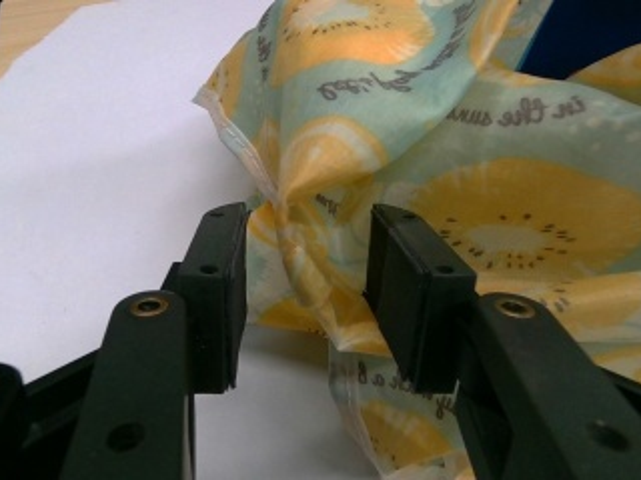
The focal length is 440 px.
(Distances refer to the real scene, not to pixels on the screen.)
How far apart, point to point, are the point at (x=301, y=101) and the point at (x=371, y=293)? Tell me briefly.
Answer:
Looks like 1.9 inches.
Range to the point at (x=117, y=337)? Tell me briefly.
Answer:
Looks like 2.5 inches.
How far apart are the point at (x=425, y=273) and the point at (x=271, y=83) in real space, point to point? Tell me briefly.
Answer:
About 3.1 inches apart.
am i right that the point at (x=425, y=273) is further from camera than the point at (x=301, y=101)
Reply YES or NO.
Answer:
NO.
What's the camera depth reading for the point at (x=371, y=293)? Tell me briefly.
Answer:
Around 4.2 inches.
